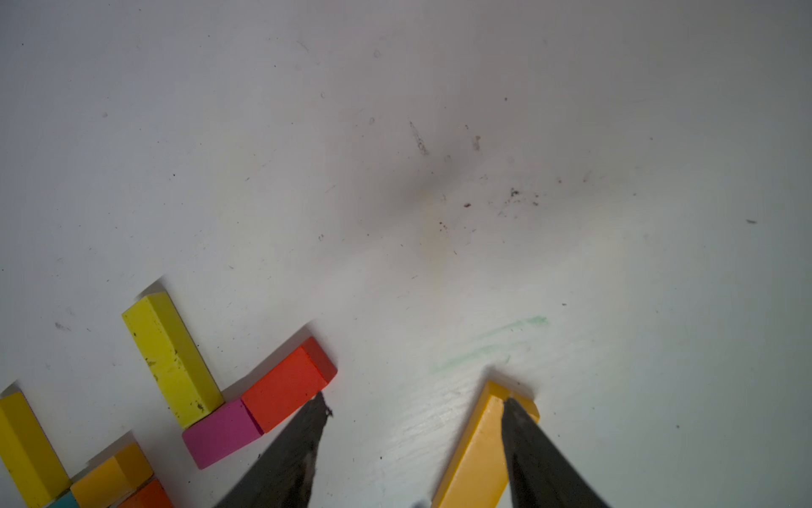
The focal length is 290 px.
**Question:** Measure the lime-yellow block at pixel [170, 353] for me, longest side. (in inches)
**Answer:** 3.4 in

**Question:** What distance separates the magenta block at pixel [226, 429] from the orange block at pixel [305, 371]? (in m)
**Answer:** 0.074 m

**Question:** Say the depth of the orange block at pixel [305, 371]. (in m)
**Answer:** 0.177 m

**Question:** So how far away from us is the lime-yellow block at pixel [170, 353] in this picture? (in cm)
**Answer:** 19.7 cm

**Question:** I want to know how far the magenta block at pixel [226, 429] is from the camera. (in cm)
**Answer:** 19.2 cm

